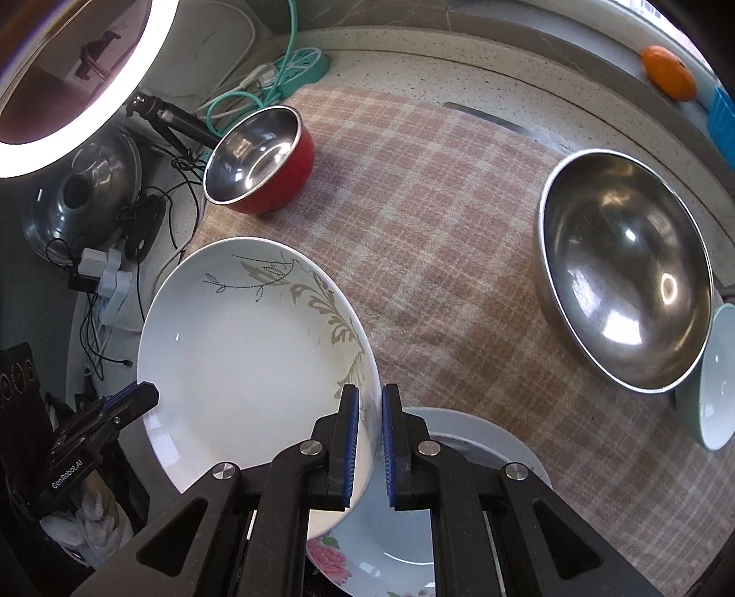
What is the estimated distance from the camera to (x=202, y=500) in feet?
0.171

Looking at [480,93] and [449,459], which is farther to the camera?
[480,93]

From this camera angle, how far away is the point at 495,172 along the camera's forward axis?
0.194 metres

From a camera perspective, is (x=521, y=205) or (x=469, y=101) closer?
(x=521, y=205)

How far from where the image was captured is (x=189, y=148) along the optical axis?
1.132 ft

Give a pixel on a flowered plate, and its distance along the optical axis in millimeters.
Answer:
[381,551], 176 millimeters

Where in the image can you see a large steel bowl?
[624,275]

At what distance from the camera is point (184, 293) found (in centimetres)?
15.9

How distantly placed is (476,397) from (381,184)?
0.184 metres

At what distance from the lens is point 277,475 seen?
0.065 m

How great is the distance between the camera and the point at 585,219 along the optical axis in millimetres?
135

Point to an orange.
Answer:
[668, 71]

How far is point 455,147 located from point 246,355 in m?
0.232

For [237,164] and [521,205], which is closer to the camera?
[521,205]

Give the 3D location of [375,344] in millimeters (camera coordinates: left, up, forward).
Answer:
(-5, -18, 208)

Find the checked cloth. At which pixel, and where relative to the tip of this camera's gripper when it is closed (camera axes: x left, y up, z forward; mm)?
(437, 229), offset (-50, 104, 73)

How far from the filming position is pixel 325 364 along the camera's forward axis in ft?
0.475

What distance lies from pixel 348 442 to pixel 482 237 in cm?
17.4

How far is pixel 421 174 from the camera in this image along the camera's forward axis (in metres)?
0.211

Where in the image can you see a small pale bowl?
(716, 391)

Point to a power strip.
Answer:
[299,64]

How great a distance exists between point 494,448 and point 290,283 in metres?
0.156

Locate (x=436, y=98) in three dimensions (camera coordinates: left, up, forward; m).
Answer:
(-0.078, 0.258, 0.250)
